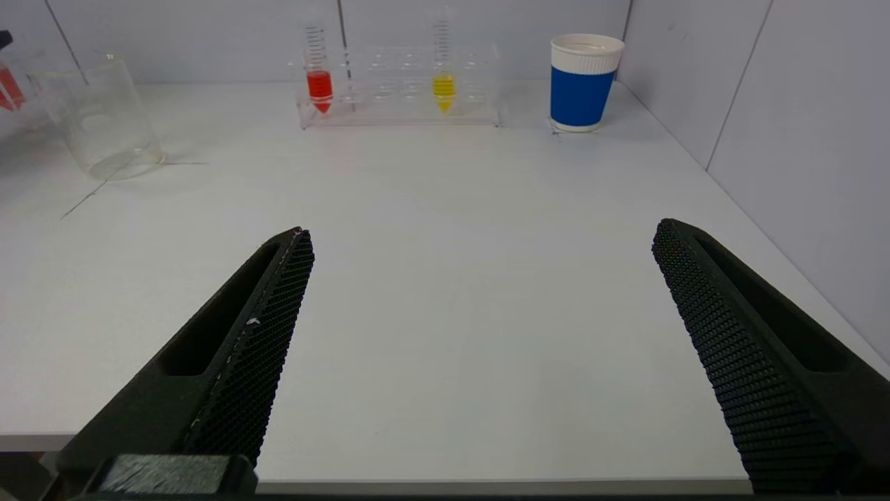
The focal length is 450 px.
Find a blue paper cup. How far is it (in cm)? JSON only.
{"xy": [585, 54], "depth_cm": 45.5}
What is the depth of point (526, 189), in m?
0.417
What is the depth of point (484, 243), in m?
0.354
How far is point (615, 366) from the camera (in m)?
0.259
